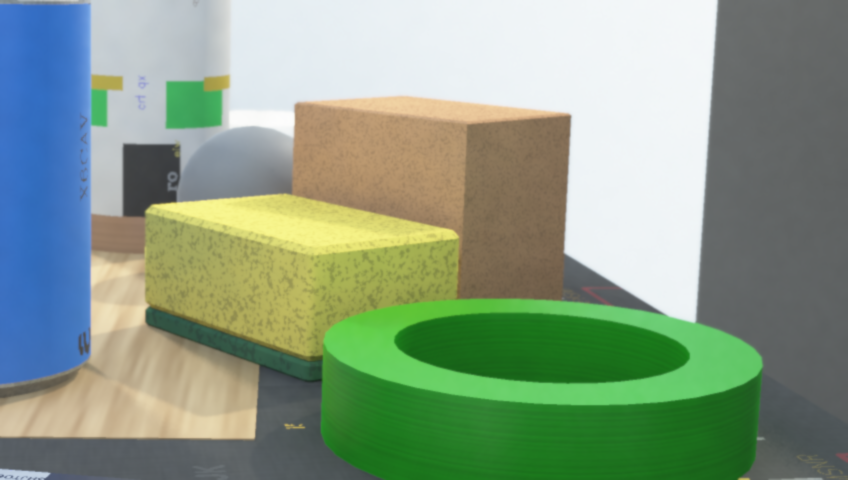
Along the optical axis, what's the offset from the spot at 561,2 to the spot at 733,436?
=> -314.6 cm.
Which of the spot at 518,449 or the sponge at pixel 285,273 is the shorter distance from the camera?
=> The spot at 518,449.
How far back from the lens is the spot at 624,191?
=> 346.7 cm.
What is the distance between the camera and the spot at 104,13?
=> 61.9 cm.
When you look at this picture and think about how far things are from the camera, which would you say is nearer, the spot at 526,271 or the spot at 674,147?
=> The spot at 526,271.
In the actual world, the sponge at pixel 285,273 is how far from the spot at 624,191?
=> 305.6 cm.
